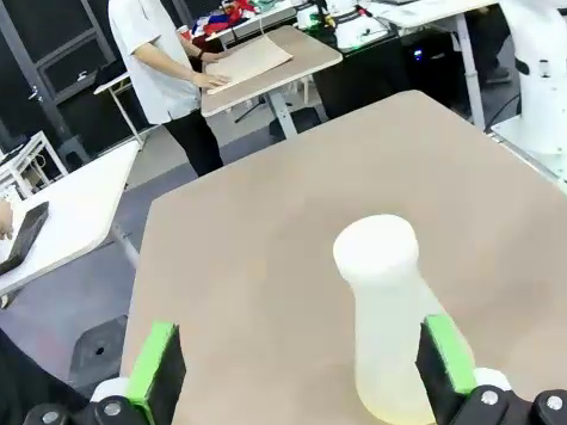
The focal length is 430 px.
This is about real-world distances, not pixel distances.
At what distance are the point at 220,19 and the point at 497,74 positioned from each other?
2.525m

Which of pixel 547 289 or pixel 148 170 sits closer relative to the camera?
pixel 547 289

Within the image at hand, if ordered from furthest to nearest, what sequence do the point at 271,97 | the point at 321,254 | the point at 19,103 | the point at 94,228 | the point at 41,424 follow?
the point at 19,103, the point at 271,97, the point at 94,228, the point at 321,254, the point at 41,424

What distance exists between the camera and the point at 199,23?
3.927 meters

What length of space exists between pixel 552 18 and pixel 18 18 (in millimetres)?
5065

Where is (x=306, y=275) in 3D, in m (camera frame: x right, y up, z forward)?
(0.027, -0.077, 0.523)

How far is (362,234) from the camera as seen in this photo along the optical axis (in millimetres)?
263

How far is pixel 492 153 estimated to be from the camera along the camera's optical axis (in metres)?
0.566

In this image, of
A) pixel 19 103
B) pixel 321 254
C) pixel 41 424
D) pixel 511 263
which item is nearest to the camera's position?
pixel 41 424

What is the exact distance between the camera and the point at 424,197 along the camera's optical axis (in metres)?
0.552

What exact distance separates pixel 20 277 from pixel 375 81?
1639 millimetres

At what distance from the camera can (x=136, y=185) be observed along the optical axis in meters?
3.619

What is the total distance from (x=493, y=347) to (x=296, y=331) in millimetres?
207

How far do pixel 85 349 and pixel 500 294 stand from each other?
4.425 ft

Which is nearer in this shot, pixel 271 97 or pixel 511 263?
pixel 511 263

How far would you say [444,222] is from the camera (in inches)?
19.66

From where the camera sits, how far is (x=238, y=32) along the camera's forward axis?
361.2 centimetres

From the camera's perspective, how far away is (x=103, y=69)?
4365 mm

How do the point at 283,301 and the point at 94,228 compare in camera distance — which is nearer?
the point at 283,301

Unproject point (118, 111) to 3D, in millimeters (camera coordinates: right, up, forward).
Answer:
(-1917, 1160, 4675)

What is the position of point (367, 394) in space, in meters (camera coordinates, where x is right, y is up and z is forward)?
(0.067, -0.148, 0.325)

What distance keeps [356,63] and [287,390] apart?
5.517 feet

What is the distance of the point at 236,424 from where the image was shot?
38.4cm
